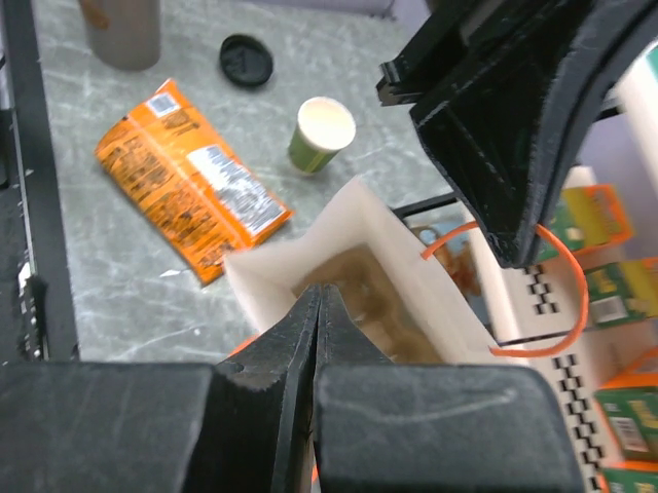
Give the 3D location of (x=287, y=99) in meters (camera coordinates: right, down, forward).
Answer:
(-0.089, -0.261, 0.725)

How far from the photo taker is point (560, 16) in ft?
0.412

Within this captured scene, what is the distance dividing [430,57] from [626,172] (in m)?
0.562

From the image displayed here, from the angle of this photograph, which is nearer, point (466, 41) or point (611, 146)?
point (466, 41)

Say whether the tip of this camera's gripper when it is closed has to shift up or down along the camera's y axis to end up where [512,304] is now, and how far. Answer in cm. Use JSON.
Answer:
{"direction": "down", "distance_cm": 5.0}

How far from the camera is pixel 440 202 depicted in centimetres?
66.8

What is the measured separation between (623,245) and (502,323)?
20.0cm

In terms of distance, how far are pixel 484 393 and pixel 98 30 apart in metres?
0.709

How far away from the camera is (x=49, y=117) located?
0.557m

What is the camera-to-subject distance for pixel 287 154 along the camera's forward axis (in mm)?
684

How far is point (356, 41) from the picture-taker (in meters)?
0.849

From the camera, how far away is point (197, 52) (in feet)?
2.251

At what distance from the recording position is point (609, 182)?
0.589m

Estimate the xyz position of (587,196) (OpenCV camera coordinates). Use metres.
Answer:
(0.294, -0.056, 0.470)

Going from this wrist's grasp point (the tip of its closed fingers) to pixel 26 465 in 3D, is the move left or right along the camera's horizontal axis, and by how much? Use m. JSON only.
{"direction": "left", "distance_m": 0.017}

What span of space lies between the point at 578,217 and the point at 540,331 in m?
0.136

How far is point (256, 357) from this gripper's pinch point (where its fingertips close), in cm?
6.8

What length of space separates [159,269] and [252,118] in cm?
29.9

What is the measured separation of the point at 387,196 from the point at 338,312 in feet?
2.091

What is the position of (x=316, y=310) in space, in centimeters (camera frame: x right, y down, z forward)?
(-0.6, 1.9, 11.6)

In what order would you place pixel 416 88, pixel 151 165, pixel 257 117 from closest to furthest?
pixel 416 88, pixel 151 165, pixel 257 117

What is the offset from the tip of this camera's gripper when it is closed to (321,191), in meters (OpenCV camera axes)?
(-0.021, -0.107, 0.536)

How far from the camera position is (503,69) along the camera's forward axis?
14.9 centimetres

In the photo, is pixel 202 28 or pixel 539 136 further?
pixel 202 28

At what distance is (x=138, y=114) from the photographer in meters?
0.567

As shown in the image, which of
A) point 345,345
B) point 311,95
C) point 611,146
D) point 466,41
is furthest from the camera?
point 311,95

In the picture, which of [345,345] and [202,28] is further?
[202,28]
